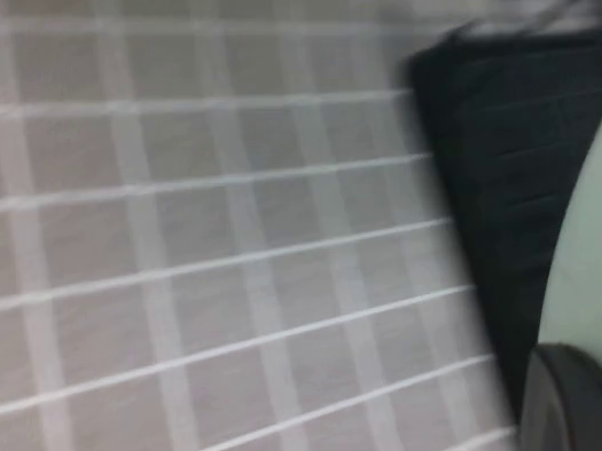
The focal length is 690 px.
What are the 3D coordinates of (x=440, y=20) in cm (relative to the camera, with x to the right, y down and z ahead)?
(9.0, -13.3, 44.7)

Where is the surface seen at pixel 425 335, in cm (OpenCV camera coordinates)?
(6.7, 5.9, 37.0)

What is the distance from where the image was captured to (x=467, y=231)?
1.279 feet

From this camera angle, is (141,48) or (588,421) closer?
(588,421)

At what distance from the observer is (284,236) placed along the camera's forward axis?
351mm

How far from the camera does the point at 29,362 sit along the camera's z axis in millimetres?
281

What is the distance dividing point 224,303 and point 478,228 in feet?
0.497

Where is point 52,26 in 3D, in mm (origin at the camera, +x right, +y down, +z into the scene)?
(-116, -93, 327)

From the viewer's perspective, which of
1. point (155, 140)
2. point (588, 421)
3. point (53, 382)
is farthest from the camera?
point (155, 140)

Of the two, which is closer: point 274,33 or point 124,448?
point 124,448

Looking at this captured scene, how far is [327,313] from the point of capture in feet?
1.143

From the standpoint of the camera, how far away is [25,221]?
0.297m

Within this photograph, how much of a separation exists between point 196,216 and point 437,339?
0.478 ft

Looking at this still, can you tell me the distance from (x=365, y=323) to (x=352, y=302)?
0.012 metres

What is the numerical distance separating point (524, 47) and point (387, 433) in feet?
0.881

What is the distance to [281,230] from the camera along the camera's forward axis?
0.351 metres

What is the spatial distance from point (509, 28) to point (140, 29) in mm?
253

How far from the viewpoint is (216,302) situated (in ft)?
1.063

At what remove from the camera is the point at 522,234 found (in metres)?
0.406

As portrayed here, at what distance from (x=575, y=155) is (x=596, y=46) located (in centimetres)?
9.8

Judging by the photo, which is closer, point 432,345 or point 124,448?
point 124,448

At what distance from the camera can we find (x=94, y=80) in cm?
32.9

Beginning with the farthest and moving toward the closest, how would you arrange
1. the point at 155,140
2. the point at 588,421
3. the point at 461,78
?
the point at 461,78, the point at 155,140, the point at 588,421
